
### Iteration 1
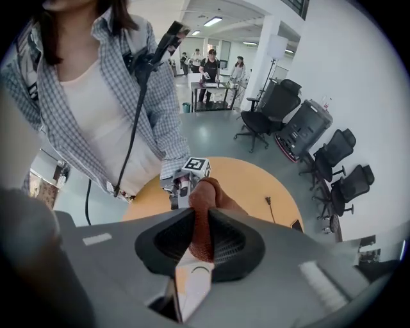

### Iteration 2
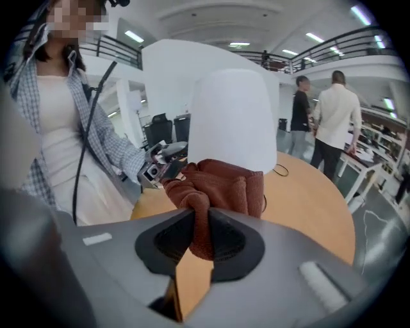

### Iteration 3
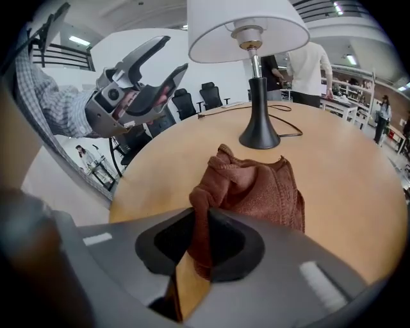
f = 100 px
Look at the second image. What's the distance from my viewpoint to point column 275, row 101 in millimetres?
~2098 mm.
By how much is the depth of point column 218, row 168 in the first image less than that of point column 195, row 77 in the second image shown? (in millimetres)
1349 mm.
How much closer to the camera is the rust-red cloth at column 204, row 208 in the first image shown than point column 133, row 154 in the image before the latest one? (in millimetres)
167 mm.
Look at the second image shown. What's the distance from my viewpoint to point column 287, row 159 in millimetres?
~526 mm.
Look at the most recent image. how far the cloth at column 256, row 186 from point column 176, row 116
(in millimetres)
~2419 mm.
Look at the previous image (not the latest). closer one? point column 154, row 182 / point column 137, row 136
Point column 154, row 182.
